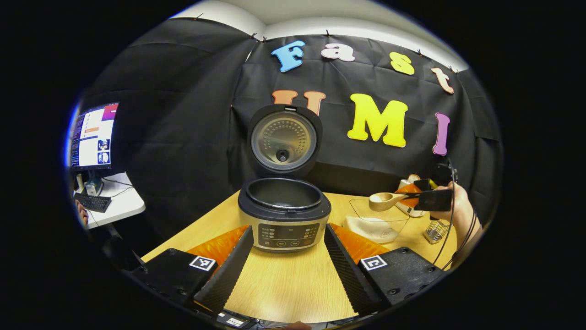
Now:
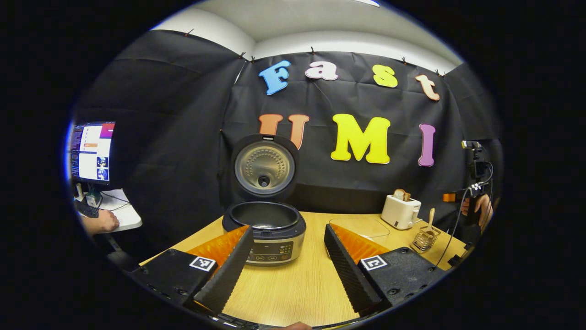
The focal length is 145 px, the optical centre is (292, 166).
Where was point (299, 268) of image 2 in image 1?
[320, 255]
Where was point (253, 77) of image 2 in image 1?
[265, 55]
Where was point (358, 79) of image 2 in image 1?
[375, 63]
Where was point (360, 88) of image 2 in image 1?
[378, 71]
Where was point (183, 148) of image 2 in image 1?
[191, 125]
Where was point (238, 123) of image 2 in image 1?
[250, 98]
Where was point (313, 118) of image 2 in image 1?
[330, 96]
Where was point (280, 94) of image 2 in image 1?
[294, 71]
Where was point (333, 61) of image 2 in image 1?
[350, 44]
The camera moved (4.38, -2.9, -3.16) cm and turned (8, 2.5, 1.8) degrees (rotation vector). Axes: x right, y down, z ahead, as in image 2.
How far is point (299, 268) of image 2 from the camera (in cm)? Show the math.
In image 1: (320, 255)
Lens distortion: too large to triangulate
Estimated depth ~ 29.3 cm
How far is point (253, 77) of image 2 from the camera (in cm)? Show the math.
In image 1: (265, 55)
Lens distortion: too large to triangulate
Estimated depth ~ 92.1 cm
